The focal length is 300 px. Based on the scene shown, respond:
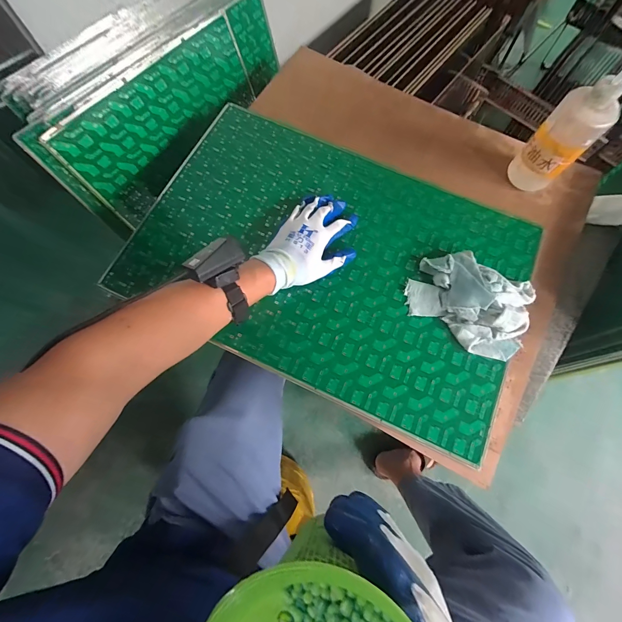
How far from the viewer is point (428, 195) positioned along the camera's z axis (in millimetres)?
514

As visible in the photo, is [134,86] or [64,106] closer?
[64,106]

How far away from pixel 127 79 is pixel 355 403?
644 millimetres

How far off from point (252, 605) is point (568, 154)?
0.623 m

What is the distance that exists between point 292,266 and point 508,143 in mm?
483

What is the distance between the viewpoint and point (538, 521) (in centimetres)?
79.0

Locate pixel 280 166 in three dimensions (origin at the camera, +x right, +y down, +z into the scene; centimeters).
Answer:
(-5.3, -25.1, 51.9)

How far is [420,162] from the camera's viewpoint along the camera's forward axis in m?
0.539

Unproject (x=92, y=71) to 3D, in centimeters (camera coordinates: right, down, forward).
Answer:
(-34.3, -37.7, 46.9)

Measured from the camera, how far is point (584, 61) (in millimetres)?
954

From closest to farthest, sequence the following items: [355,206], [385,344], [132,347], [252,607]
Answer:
[252,607] → [132,347] → [385,344] → [355,206]

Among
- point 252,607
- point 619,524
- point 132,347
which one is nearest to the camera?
point 252,607

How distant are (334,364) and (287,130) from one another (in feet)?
1.410

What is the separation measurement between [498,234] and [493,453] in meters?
0.341

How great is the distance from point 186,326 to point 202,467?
0.760 ft

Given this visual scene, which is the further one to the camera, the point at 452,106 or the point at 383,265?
the point at 452,106

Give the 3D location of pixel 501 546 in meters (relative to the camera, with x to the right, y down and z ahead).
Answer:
(0.293, 0.363, 0.459)

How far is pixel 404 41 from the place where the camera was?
0.806 meters

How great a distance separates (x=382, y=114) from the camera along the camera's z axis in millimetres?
558

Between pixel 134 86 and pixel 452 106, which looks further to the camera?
pixel 452 106

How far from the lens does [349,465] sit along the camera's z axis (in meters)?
0.882

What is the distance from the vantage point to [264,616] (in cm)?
11.1

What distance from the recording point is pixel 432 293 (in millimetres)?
458
